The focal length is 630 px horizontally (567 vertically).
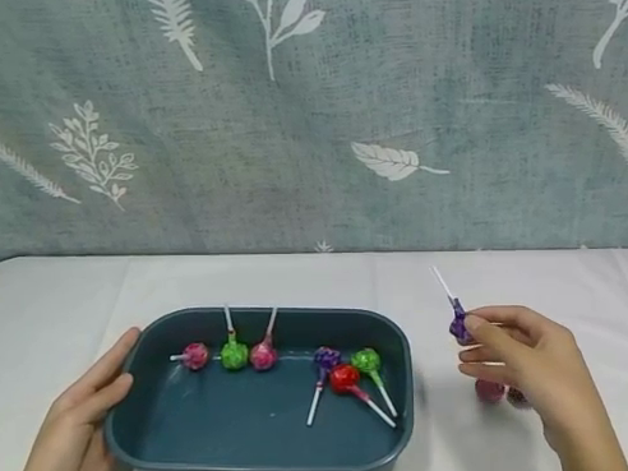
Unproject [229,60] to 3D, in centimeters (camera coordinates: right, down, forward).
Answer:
(-7.5, -17.2, 55.0)

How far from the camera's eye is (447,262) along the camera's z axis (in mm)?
734

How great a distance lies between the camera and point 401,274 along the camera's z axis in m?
0.715

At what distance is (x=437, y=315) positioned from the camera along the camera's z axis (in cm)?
66.5

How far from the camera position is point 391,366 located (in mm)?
608

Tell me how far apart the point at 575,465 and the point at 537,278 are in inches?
12.89

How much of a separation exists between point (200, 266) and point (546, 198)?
0.402 m

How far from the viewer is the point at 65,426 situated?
1.645ft

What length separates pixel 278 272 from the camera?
2.408ft

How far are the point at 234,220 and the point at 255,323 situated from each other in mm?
156

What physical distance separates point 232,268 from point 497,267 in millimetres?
306

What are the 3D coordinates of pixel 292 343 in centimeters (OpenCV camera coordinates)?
(-2.0, 11.4, 62.9)

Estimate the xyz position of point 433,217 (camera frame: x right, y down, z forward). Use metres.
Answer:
(0.133, -0.022, 0.694)

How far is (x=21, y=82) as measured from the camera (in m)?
0.575

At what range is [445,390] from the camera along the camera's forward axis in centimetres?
59.5

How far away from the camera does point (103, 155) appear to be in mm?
649
